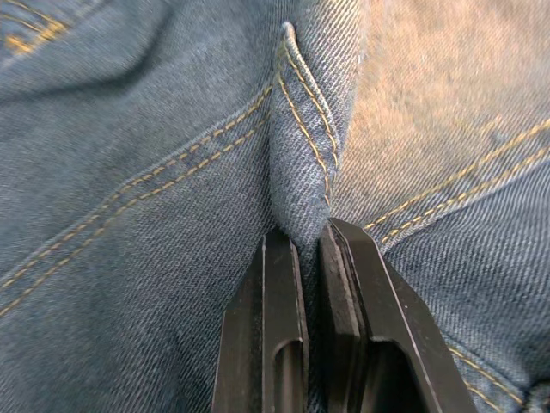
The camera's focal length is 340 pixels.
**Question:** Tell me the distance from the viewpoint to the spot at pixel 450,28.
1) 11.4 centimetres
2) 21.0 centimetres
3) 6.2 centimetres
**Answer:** 1

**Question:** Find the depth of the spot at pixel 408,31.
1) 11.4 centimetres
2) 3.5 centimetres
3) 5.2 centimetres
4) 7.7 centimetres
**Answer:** 1

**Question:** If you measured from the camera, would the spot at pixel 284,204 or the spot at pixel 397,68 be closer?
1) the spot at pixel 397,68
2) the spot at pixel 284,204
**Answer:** 2

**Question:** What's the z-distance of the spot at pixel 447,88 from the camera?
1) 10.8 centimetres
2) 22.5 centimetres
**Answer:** 1

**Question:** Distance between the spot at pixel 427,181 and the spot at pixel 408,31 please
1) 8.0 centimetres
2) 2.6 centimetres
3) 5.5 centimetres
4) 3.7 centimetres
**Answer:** 3

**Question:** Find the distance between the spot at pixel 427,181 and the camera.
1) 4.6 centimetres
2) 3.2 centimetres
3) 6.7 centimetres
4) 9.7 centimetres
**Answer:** 4

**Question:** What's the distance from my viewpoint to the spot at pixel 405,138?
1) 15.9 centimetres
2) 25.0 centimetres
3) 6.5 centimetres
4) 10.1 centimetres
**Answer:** 4

